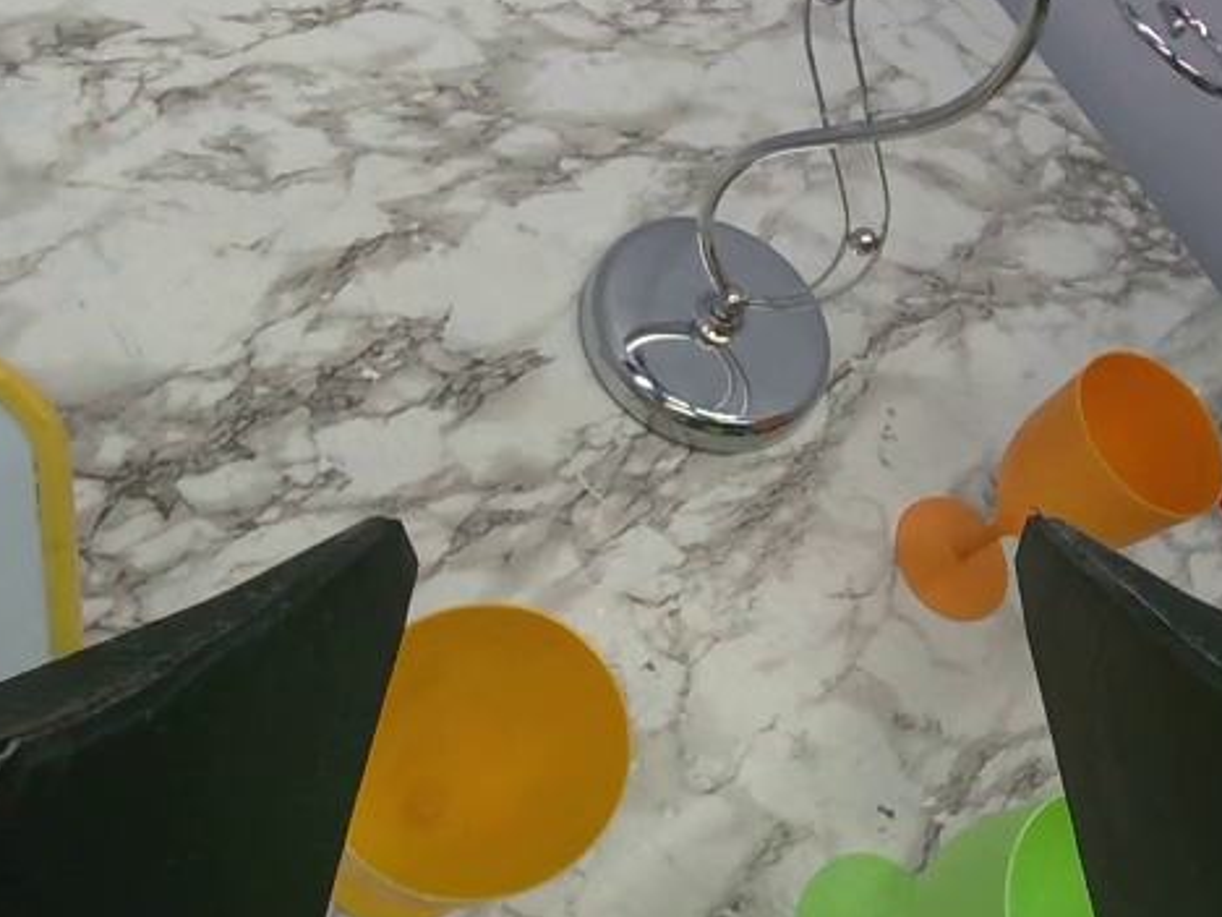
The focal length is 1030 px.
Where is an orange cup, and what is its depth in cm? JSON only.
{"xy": [1069, 458], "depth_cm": 45.0}
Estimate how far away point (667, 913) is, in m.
0.437
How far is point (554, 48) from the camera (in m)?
0.651
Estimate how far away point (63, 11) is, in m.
0.520
